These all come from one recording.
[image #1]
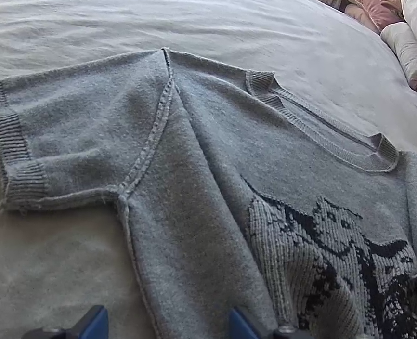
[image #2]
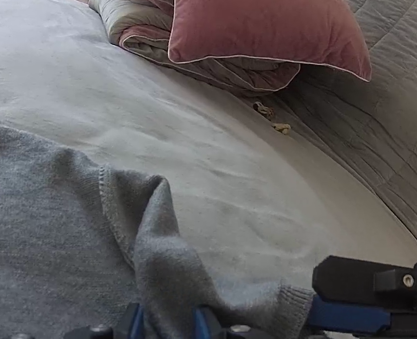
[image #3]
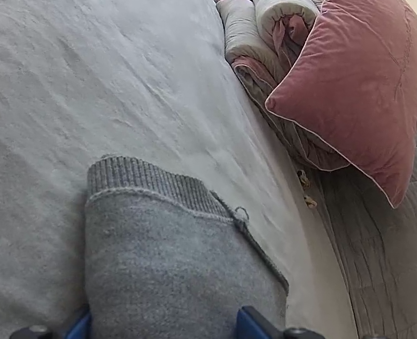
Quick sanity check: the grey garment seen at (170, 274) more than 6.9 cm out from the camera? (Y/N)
Y
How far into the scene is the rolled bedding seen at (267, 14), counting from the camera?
83 cm
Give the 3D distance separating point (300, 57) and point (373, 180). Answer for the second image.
31 cm
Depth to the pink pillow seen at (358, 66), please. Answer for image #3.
72 cm
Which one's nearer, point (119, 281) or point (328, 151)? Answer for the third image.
Point (119, 281)
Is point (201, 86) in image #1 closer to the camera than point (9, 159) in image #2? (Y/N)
N
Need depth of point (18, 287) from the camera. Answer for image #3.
11 cm
